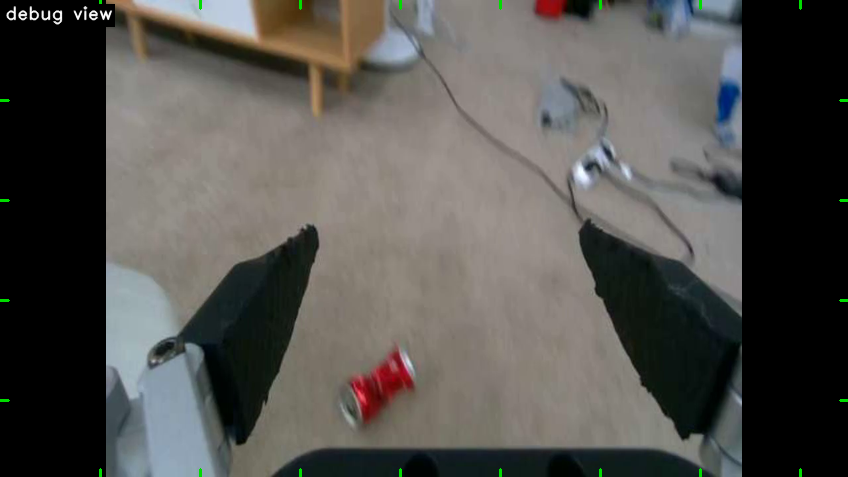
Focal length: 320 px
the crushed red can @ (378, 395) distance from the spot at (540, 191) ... 26.5 inches
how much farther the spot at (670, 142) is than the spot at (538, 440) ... 28.0 inches
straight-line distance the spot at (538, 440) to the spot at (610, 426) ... 5.4 inches
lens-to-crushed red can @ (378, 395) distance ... 20.2 inches
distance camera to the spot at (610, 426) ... 21.9 inches
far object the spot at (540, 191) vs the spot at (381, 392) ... the spot at (540, 191)
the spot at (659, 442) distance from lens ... 21.5 inches
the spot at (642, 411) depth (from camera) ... 22.7 inches
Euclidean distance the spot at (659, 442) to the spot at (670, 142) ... 40.8 inches
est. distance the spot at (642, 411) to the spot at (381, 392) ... 18.4 inches
